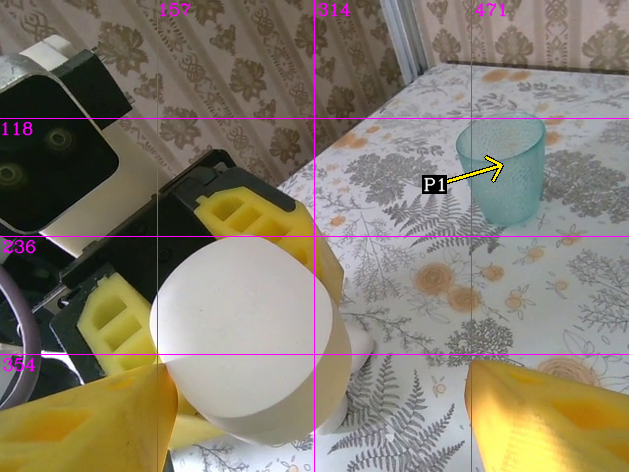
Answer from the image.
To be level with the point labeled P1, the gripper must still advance 0.261 meters.
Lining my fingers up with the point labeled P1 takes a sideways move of 0.164 meters right.
